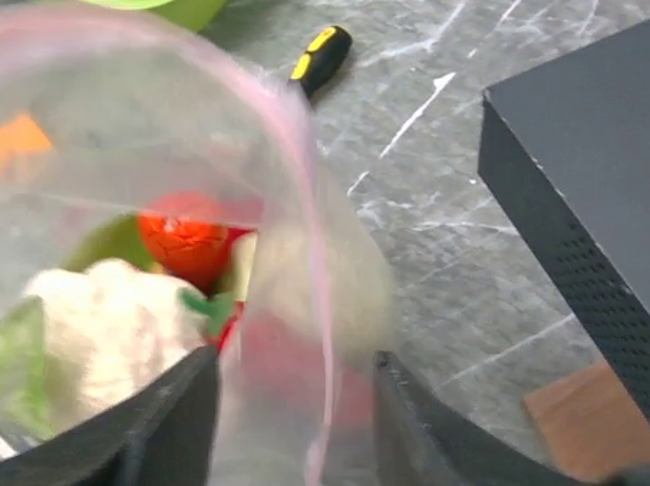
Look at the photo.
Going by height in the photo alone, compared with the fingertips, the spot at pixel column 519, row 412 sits lower.
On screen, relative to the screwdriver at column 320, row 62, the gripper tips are lower.
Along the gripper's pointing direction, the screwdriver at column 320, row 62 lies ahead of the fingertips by 0.365 m.
